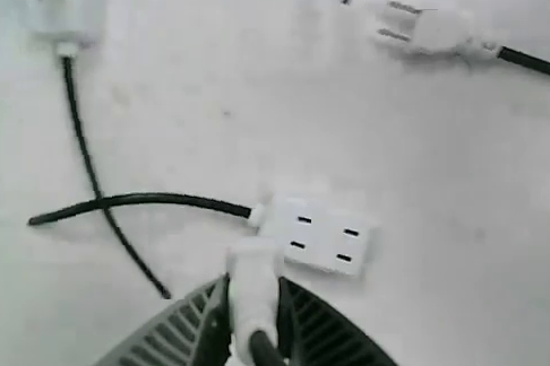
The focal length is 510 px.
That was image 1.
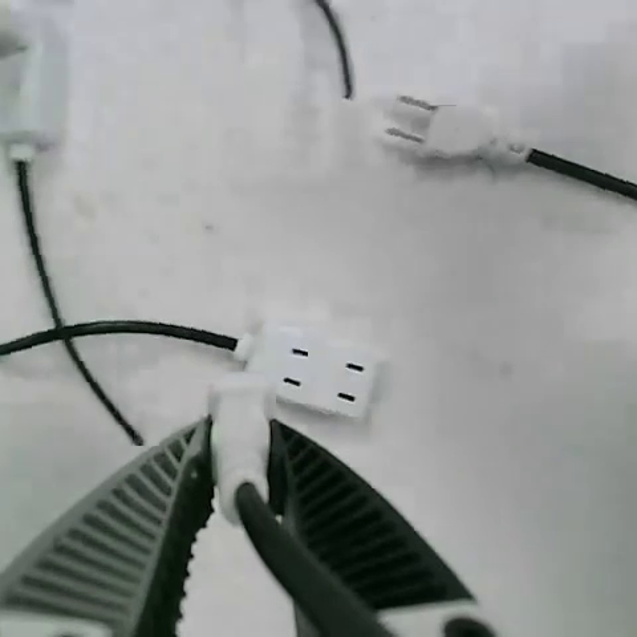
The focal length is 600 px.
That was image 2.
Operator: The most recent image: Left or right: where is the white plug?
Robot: right
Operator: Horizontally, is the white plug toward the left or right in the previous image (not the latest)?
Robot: right
